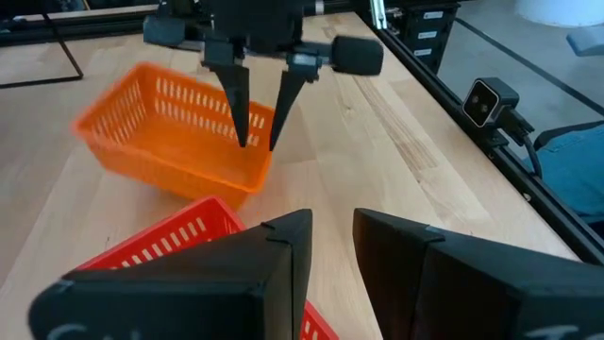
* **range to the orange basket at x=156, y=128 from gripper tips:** 0.300 m
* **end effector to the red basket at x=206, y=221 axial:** 0.115 m
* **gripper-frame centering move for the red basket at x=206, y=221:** Left: 0.087 m / down: 0.062 m
